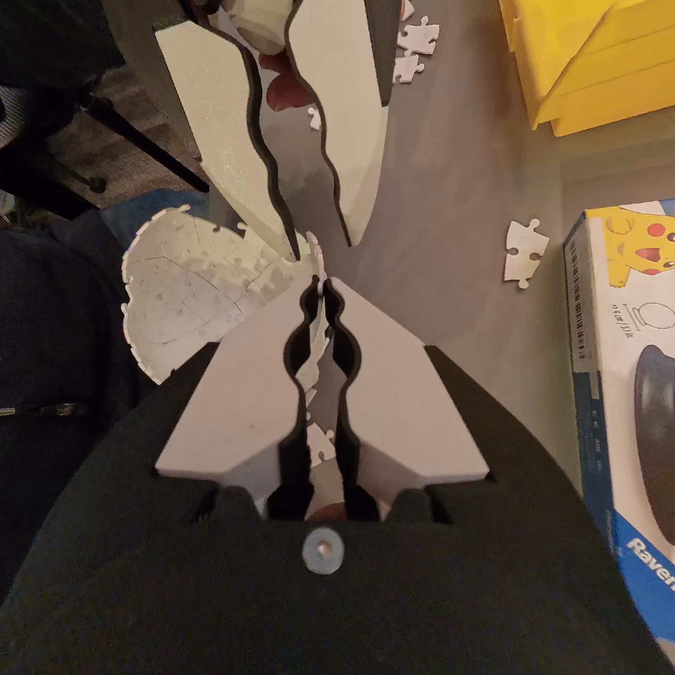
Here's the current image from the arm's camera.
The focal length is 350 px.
**Question:** I want to know how far the spot at pixel (486,626) is from the camera.
A: 4.7cm
B: 2.5cm
**Answer:** A

**Question:** What is the true 3D distance from the spot at pixel (395,277) to the spot at pixel (263,51)?
A: 7.8cm
B: 3.8cm
C: 32.8cm
D: 15.9cm
**Answer:** D

**Question:** How far is the spot at pixel (263,51) from me, looking through this camera?
A: 14.4cm
B: 22.7cm
**Answer:** A

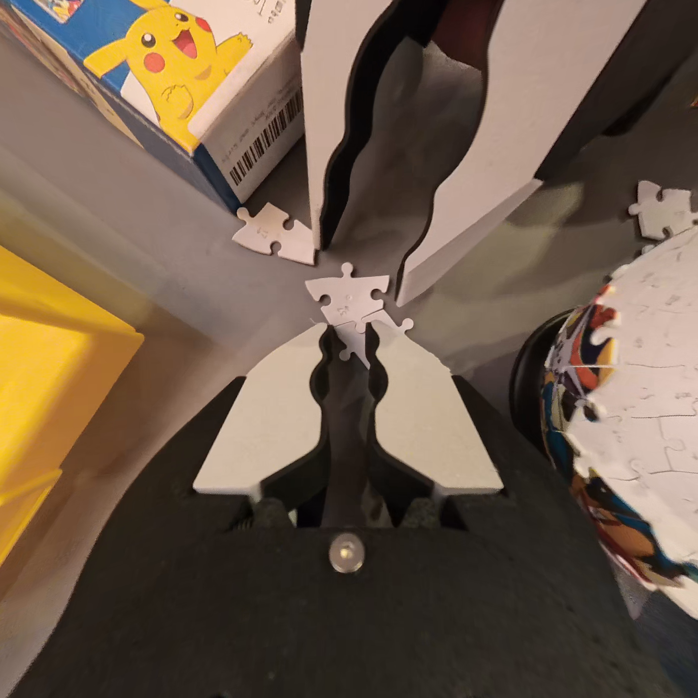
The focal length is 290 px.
**Question:** I want to know how far the spot at pixel (338,402) is from the camera.
A: 7.0cm
B: 14.6cm
C: 21.1cm
D: 10.2cm
**Answer:** B

**Question:** What is the true 3D distance from the spot at pixel (366,508) to the spot at pixel (270,105)?
A: 5.2cm
B: 2.8cm
C: 18.1cm
D: 9.7cm
**Answer:** C

**Question:** How far is the spot at pixel (556,301) from me, looking through this camera?
A: 72.2cm
B: 33.1cm
C: 15.2cm
**Answer:** C

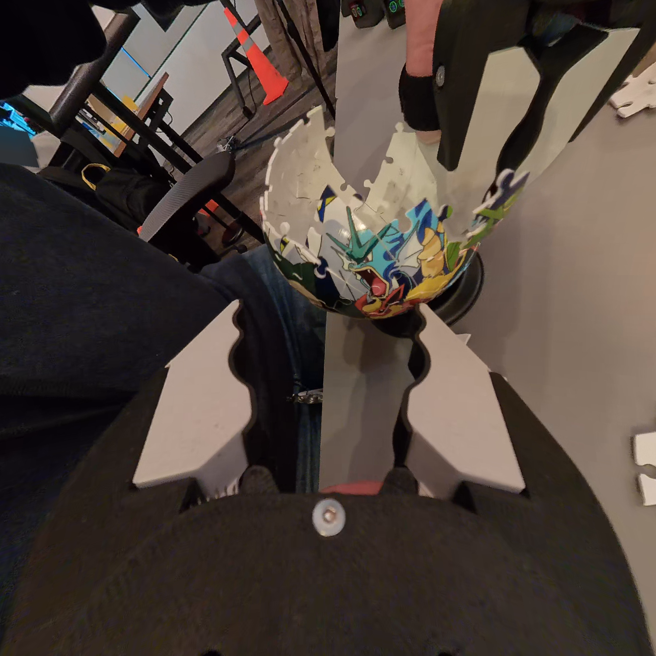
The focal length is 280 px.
**Question:** I want to know how far the spot at pixel (160,234) is from the camera.
A: 20.9cm
B: 41.2cm
**Answer:** B

**Question:** What is the true 3D distance from the spot at pixel (358,263) to the spot at pixel (206,123)?
A: 49.8cm
B: 228.1cm
C: 106.5cm
D: 488.2cm
**Answer:** D

**Question:** How far is the spot at pixel (137,75) from me, looking through this camera?
A: 214.4cm
B: 342.8cm
C: 548.1cm
D: 134.1cm
**Answer:** B

